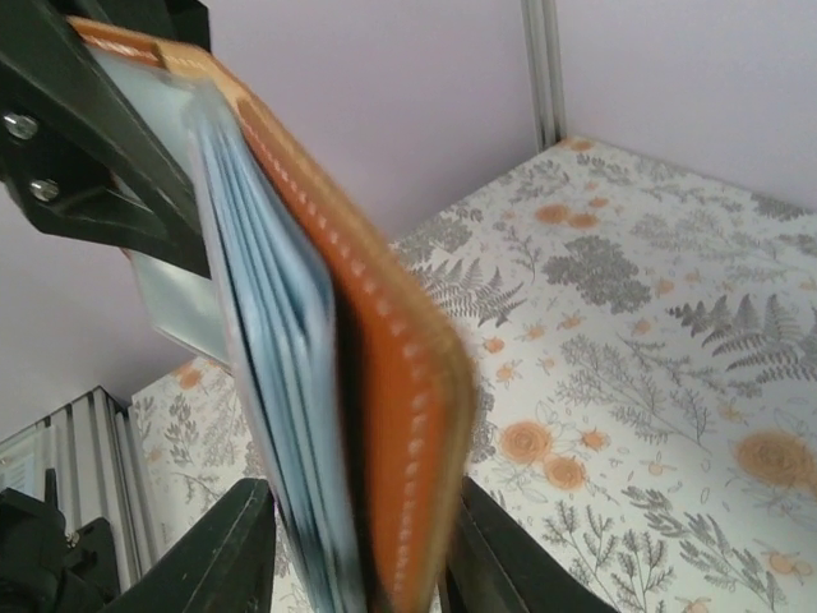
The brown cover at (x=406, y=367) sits six centimetres from the camera.
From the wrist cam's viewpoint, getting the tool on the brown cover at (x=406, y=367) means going up.
